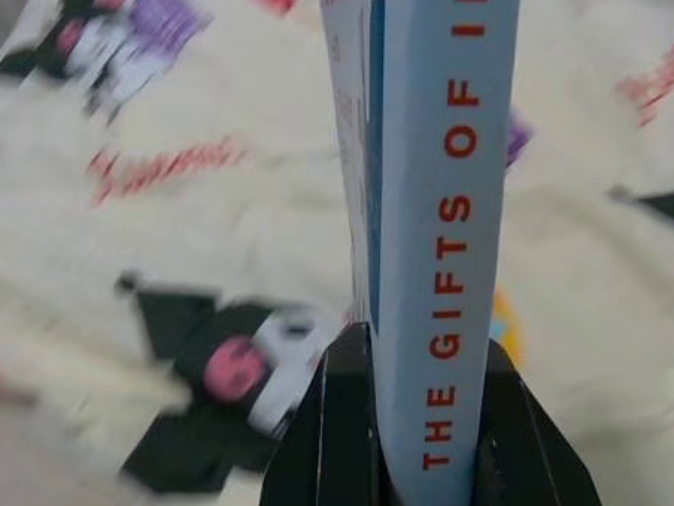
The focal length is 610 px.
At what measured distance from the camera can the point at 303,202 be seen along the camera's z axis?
48.3cm

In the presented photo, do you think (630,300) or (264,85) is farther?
(264,85)

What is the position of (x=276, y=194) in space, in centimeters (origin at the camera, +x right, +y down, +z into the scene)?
(-4.7, -4.4, 49.1)

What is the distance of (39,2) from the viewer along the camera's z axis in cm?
69.9

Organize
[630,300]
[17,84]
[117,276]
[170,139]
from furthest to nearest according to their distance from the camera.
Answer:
[17,84] → [170,139] → [117,276] → [630,300]

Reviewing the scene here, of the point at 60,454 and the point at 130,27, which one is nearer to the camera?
the point at 60,454

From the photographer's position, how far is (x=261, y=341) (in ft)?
1.355

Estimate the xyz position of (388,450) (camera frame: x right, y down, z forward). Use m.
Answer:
(0.006, 0.022, 0.068)

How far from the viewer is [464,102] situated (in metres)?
0.059

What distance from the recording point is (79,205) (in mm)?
505

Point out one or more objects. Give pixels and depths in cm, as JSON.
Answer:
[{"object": "light blue book", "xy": [436, 135], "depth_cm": 5.9}]

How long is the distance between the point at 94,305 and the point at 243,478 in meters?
0.169

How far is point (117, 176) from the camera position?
0.518m

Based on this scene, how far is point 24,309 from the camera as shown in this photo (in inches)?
18.05

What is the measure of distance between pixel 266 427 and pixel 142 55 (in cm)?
39.3

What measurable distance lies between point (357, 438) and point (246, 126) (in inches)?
19.35

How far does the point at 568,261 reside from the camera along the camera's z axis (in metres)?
0.429
